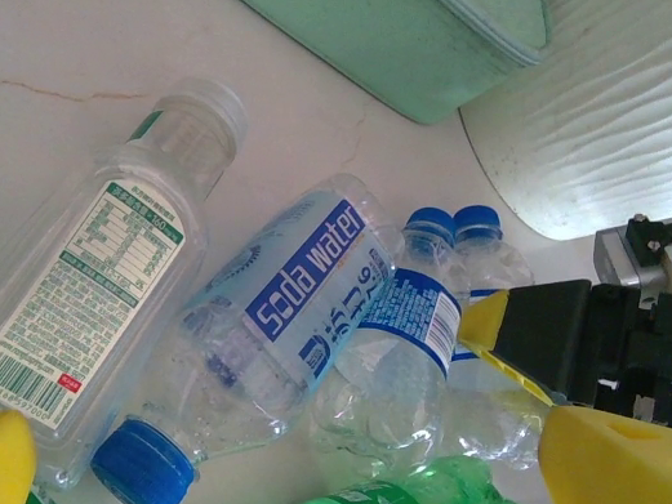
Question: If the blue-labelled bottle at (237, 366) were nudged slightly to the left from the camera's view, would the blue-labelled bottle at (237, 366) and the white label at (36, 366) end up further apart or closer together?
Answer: closer together

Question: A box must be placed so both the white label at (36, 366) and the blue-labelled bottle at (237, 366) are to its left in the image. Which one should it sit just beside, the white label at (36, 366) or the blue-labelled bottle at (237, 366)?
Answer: the blue-labelled bottle

